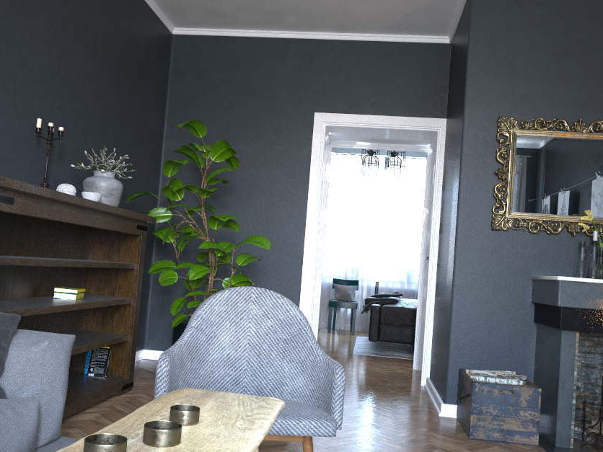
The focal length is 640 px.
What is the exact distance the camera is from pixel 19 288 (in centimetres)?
349

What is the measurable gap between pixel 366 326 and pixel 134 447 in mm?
8941

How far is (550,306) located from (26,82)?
3.30m

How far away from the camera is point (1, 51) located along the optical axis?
3260 millimetres

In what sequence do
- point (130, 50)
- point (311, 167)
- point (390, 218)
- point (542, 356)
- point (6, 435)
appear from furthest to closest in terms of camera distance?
point (390, 218) > point (311, 167) > point (130, 50) > point (542, 356) > point (6, 435)

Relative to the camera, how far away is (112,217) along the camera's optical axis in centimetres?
374

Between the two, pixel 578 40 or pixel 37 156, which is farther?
pixel 578 40

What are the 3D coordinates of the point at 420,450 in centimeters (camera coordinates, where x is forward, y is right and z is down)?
(335, 62, 117)

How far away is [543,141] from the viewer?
430 centimetres

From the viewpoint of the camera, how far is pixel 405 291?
9.93 metres

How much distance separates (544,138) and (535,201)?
0.43 meters

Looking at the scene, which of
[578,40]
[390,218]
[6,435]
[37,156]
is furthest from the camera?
[390,218]

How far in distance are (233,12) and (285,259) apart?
7.04ft

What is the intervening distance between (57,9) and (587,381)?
402cm

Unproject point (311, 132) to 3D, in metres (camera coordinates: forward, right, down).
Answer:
(5.65, 0.09, -0.83)

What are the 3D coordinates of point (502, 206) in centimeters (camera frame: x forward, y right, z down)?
(430, 134, -13)

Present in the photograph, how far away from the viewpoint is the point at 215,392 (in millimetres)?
1706

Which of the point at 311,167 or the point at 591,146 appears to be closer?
the point at 591,146

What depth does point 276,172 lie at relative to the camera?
5656 millimetres

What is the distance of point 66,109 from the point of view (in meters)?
3.98

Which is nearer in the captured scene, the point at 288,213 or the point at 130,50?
the point at 130,50

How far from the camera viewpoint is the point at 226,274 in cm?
564

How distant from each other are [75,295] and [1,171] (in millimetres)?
819
